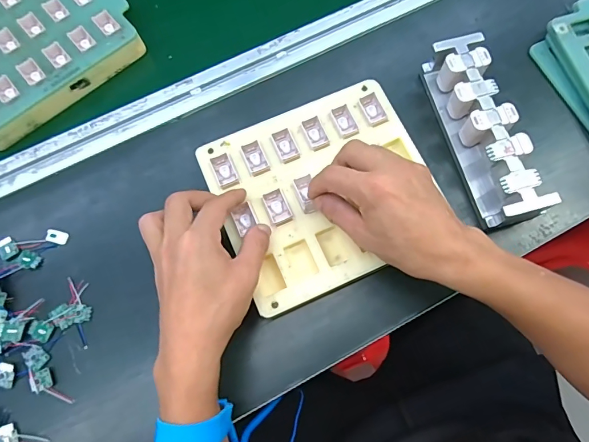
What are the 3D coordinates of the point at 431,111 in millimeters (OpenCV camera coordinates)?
(148, -118, 421)

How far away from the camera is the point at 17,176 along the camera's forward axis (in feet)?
1.385

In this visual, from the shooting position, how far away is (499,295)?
0.943 ft

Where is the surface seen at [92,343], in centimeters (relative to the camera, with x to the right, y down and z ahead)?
(-18.4, 11.2, 37.4)

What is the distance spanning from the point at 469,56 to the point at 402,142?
0.108 metres

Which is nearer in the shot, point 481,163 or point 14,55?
point 481,163

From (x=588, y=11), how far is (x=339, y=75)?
28.4cm

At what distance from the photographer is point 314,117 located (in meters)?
0.395

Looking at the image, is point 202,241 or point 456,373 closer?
point 202,241

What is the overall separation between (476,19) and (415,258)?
32.8 cm

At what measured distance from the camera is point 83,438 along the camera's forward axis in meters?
0.343

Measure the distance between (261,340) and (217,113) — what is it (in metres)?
0.241

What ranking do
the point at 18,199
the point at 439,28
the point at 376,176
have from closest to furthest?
the point at 376,176 → the point at 18,199 → the point at 439,28

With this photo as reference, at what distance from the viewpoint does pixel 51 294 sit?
0.385m

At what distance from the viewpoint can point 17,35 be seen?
0.462 metres

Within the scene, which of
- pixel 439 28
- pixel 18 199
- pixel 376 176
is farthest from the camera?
pixel 439 28

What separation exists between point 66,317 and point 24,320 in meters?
0.037

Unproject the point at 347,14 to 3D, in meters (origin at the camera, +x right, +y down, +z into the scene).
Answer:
(0.063, -0.242, 0.464)

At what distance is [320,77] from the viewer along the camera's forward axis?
1.435 ft

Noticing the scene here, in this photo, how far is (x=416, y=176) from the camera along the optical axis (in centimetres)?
30.2

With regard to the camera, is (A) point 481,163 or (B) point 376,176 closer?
(B) point 376,176

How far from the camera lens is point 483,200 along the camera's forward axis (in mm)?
380

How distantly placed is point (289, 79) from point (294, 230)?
181mm
